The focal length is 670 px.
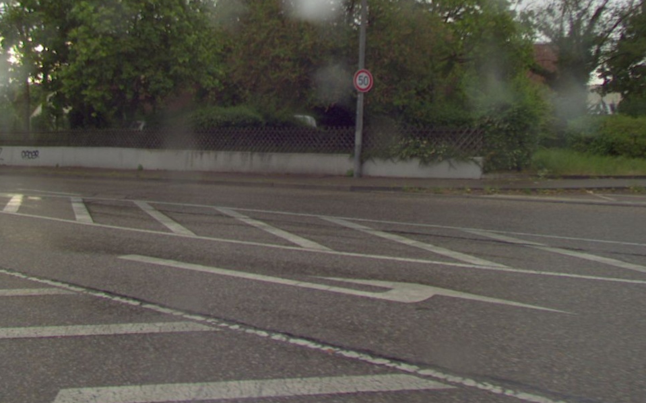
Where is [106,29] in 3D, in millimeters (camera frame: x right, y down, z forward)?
(-7867, -6030, 23326)

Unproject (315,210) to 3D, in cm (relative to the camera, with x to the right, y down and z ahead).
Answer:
(-16, 15, 1269)

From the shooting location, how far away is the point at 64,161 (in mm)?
26516

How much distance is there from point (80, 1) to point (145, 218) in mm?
17093

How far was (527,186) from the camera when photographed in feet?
50.5

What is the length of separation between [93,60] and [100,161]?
4.23 metres

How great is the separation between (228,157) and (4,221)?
35.1 ft

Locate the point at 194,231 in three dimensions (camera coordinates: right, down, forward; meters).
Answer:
(-1.95, 0.43, 10.07)

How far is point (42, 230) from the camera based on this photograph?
33.0 feet

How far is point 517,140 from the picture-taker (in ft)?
54.6

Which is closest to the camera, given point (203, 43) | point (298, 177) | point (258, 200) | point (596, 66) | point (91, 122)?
point (258, 200)

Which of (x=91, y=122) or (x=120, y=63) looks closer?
(x=120, y=63)

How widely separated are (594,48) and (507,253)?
40.9ft

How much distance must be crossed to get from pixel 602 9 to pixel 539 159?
9373mm

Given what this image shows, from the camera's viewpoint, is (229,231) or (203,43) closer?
(229,231)

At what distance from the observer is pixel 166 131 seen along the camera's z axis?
25.1 metres

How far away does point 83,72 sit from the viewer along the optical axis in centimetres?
2377

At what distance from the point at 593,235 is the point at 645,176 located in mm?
8695

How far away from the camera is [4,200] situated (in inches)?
586

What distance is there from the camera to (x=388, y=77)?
19017 mm

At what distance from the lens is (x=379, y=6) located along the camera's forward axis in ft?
63.3

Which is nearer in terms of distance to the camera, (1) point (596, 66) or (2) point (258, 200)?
(2) point (258, 200)

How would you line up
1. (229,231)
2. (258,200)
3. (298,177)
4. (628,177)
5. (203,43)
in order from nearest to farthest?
(229,231), (258,200), (628,177), (298,177), (203,43)
